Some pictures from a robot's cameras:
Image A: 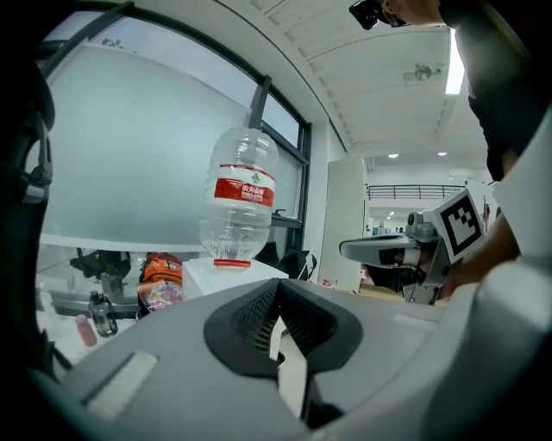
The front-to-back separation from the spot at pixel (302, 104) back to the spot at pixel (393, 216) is 2.63 m.
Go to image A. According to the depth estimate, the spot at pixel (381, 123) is 1.49 m from the camera.
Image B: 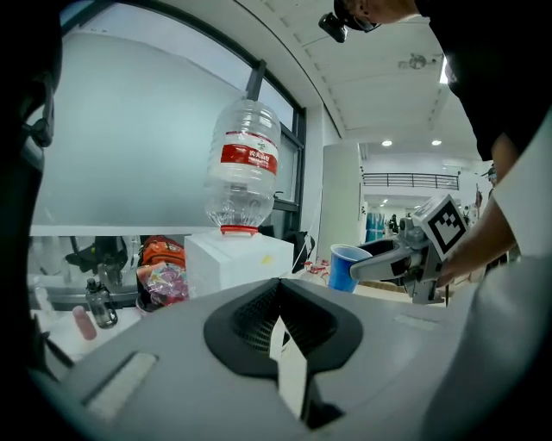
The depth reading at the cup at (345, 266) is 0.18 m.
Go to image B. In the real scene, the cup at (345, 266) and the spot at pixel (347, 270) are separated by 0.01 m, point to point.
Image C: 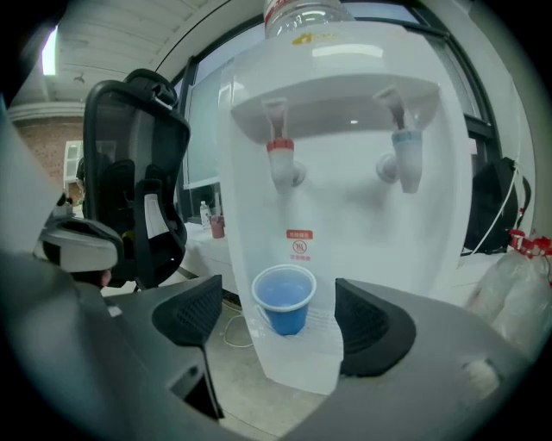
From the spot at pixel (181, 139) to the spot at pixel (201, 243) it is 0.55 m.
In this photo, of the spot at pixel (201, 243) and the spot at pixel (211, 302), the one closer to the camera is the spot at pixel (211, 302).
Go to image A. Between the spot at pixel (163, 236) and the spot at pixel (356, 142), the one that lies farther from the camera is the spot at pixel (356, 142).
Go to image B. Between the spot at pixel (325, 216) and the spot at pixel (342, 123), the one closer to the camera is the spot at pixel (325, 216).
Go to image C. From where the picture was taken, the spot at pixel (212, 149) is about 0.95 m away.
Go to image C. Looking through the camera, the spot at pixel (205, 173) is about 1.04 m away.
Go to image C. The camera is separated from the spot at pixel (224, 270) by 0.63 m.
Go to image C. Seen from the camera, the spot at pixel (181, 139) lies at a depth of 0.48 m.
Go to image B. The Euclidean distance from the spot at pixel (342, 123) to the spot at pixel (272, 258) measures 2.90 m.
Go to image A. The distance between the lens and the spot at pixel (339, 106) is 1.42 m.
